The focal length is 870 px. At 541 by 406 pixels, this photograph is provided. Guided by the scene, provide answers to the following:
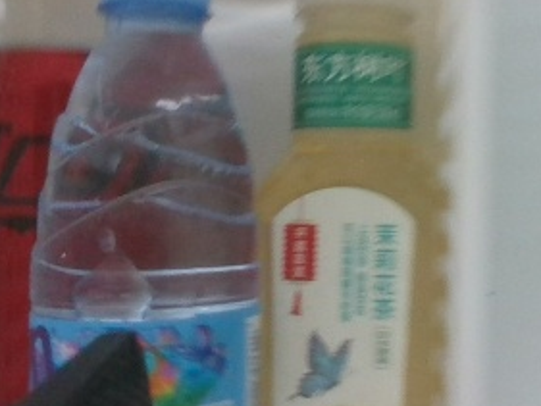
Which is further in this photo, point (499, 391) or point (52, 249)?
point (499, 391)

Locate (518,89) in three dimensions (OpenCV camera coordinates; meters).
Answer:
(0.096, -0.044, 0.327)

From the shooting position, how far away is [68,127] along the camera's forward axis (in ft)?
0.837

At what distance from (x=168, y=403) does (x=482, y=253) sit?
0.145 meters

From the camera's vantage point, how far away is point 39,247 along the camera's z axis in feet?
0.838

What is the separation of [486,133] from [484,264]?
0.051 meters

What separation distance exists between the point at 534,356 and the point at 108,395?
24.7cm

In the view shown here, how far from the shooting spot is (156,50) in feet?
0.808

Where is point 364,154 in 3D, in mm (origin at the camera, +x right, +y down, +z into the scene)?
(27, -14, 252)

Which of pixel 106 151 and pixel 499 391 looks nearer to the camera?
pixel 106 151

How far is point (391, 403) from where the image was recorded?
0.825ft

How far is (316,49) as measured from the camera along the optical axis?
10.32 inches

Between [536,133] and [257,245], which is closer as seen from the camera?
[257,245]

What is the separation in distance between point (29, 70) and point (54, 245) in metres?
0.097

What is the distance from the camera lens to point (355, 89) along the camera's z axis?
0.255m

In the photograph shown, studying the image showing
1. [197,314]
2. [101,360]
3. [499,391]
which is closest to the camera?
[101,360]

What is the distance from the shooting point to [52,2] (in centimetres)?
33.8

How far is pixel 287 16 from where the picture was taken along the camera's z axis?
335mm

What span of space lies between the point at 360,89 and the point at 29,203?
130 mm

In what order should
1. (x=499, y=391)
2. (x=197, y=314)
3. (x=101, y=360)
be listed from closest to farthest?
(x=101, y=360) → (x=197, y=314) → (x=499, y=391)

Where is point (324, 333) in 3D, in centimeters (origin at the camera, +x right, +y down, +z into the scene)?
(1.5, 3.8, 25.2)

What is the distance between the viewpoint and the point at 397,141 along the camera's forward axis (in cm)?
25.7

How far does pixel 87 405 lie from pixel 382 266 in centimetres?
15.7
